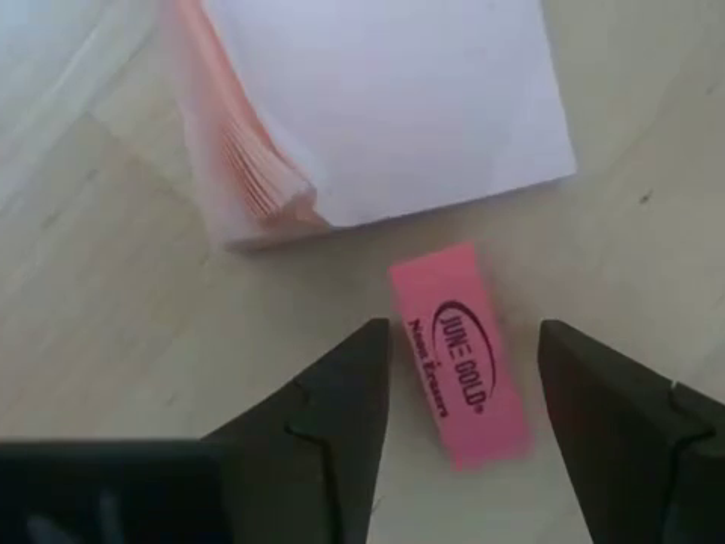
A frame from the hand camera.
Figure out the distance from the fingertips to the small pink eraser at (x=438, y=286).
About 0.016 metres.

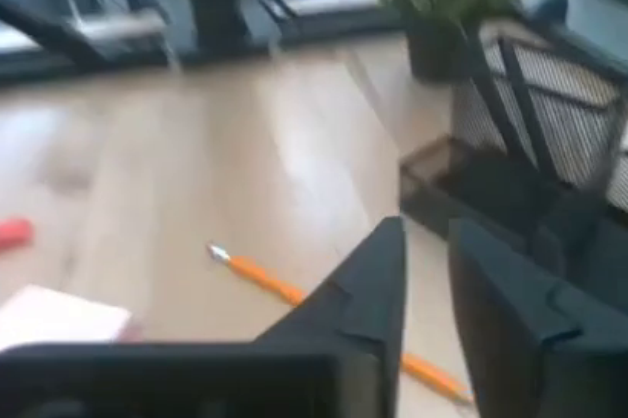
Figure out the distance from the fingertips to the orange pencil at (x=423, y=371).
About 0.164 metres.

